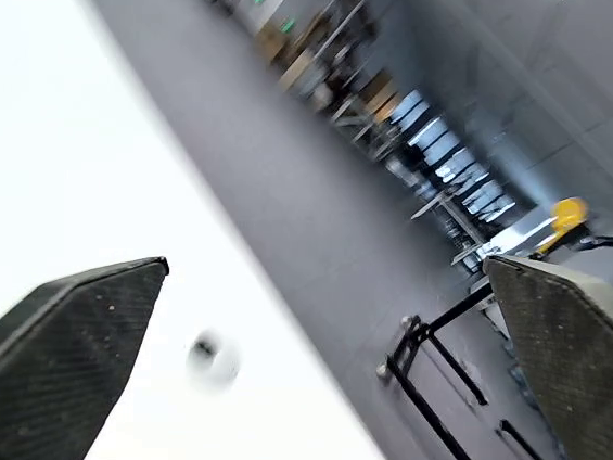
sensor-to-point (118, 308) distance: 79mm.
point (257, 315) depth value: 394mm.
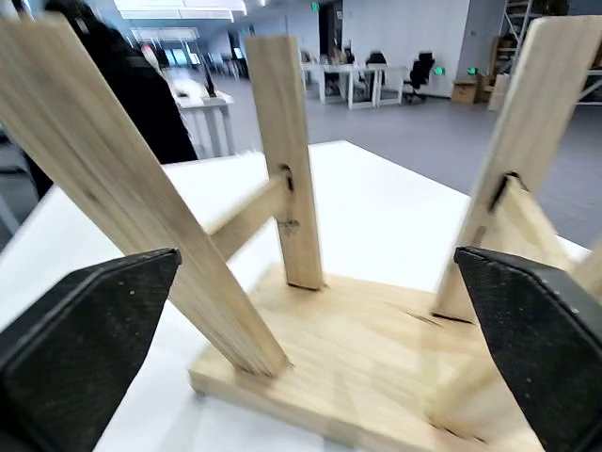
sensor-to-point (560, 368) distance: 61mm.
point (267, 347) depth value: 198mm.
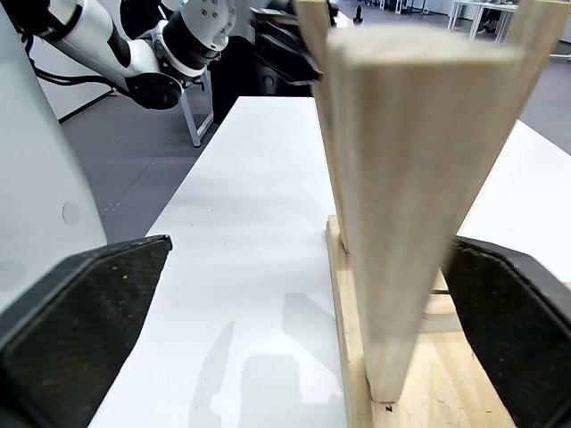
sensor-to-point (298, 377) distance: 215mm.
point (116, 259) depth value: 71mm.
